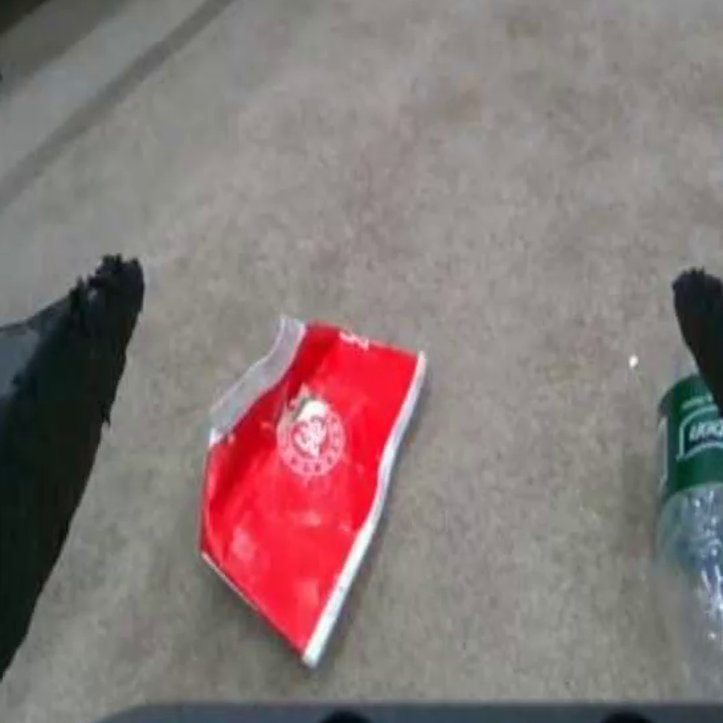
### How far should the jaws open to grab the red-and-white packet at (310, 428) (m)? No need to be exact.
0.10

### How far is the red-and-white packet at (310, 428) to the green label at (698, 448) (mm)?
200

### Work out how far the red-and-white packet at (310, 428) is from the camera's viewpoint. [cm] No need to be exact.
37

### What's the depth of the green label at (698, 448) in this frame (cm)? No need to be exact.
30

